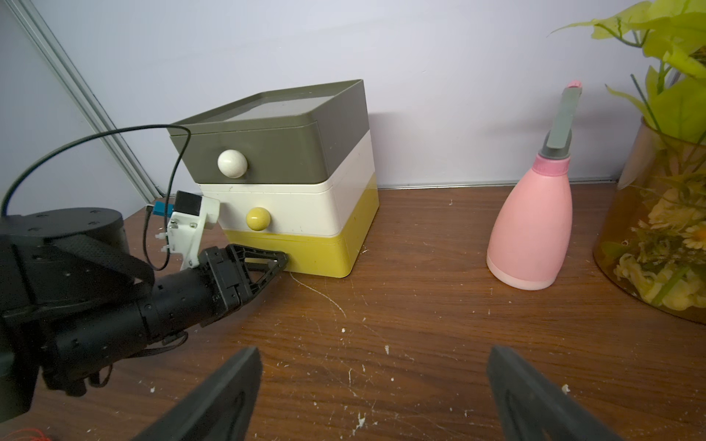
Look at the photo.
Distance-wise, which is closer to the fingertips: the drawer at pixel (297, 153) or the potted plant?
drawer
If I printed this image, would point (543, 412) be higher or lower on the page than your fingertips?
lower
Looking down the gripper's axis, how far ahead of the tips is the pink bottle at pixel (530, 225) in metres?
0.179
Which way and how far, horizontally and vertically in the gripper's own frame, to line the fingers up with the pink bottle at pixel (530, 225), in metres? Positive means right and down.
+0.179, +0.036
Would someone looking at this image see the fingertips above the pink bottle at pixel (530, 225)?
no
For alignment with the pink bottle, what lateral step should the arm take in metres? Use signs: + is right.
+0.179
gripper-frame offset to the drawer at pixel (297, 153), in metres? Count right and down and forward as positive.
-0.074, -0.031, +0.204
